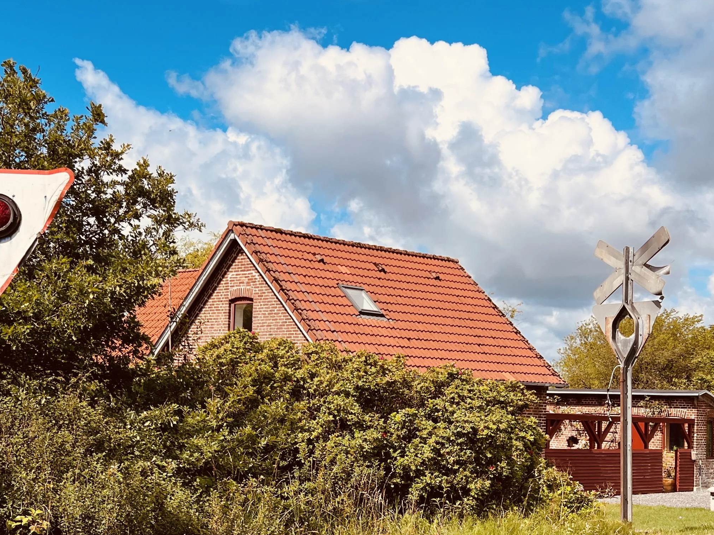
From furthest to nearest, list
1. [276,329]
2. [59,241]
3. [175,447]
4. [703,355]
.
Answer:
[703,355] → [276,329] → [59,241] → [175,447]

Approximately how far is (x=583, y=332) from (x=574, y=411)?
38006 millimetres

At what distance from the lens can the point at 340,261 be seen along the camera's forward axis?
24.6m

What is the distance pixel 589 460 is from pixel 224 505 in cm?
1959

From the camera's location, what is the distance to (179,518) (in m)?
7.21

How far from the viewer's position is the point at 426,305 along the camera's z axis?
24.7 meters

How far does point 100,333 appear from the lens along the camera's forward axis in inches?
400

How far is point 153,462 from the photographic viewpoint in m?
8.34

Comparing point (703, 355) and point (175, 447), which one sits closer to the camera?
point (175, 447)

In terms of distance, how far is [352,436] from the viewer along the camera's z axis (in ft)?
35.5

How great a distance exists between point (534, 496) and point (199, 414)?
5317 mm

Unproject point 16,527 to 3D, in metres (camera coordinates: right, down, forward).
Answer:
(-2.58, 1.98, 6.53)

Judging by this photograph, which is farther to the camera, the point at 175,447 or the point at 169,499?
the point at 175,447

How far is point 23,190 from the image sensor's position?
5568 mm

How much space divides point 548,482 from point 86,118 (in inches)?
311

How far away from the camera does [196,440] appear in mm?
8986

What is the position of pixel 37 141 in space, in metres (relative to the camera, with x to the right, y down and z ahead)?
(-3.79, -1.47, 10.72)

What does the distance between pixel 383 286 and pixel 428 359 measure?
3.39 meters

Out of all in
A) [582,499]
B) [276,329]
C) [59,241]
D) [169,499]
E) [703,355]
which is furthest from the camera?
[703,355]

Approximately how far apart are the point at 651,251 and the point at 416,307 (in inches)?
479

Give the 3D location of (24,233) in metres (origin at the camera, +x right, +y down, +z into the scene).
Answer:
(-2.06, -0.20, 5.52)

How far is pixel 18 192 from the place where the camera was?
18.2 feet

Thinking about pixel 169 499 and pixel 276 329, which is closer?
pixel 169 499
